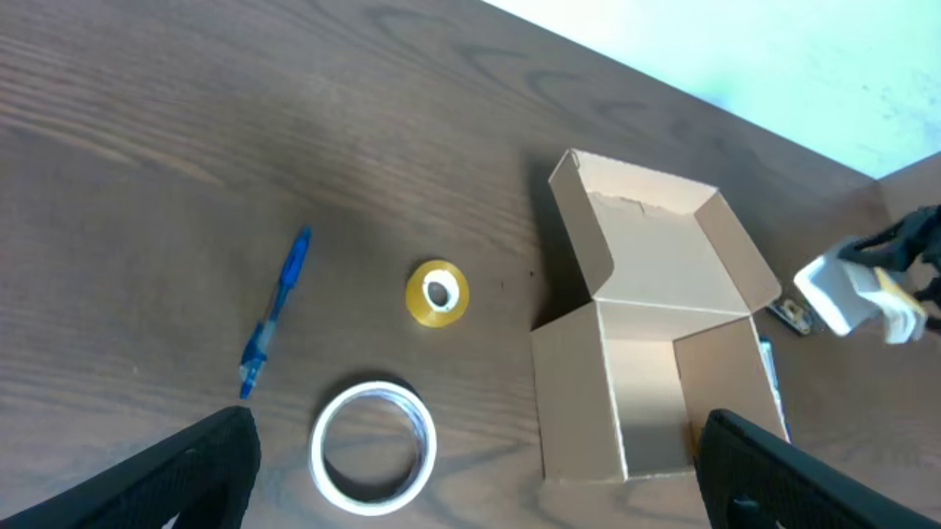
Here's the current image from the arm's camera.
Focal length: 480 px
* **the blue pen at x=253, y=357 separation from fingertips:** 0.294 m
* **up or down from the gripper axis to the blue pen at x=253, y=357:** down
